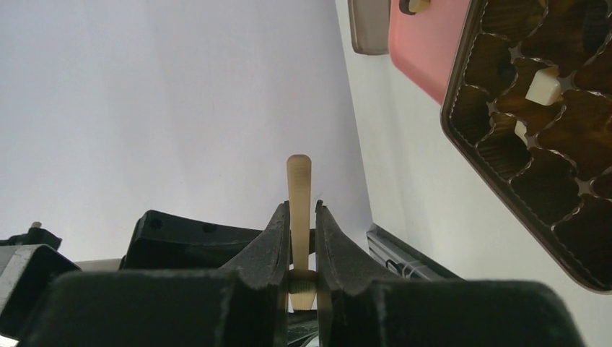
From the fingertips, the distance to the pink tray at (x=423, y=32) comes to 344 mm.
